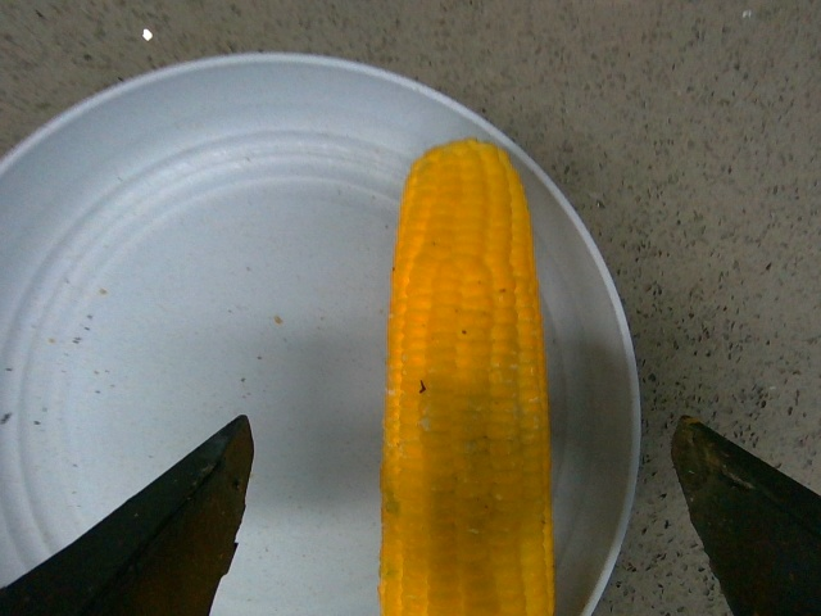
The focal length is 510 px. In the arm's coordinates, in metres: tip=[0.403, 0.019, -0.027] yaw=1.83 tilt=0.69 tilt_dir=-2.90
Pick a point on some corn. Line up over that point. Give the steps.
Corn: pixel (466, 445)
Going straight down, the gripper lands at: (439, 422)
Offset right in the image ~ 0.007 m
Offset up in the image ~ -0.005 m
Image right, in the arm's axes = (cos(yaw), sin(yaw)) = (cos(1.83), sin(1.83)) = (-0.256, 0.967)
Image up, in the arm's axes = (-sin(yaw), cos(yaw)) = (-0.967, -0.256)
Move = offset right * image right + offset up * image up = 0.007 * (-0.256, 0.967) + (-0.005) * (-0.967, -0.256) = (0.003, 0.008) m
Goal = tip + move = (0.403, 0.019) + (0.003, 0.008) = (0.406, 0.027) m
Distance to move = sqrt(0.003**2 + 0.008**2) = 0.009 m
Lined up already (within 0.02 m)? 0.009 < 0.02, so yes
